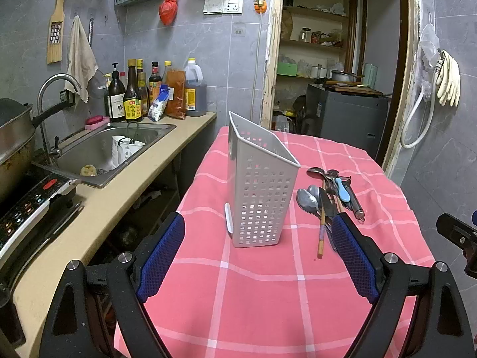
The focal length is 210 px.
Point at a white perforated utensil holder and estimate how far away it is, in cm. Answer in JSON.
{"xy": [260, 197], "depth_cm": 23.8}
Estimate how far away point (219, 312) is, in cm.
17.4
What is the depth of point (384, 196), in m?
0.411
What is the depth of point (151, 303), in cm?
16.4
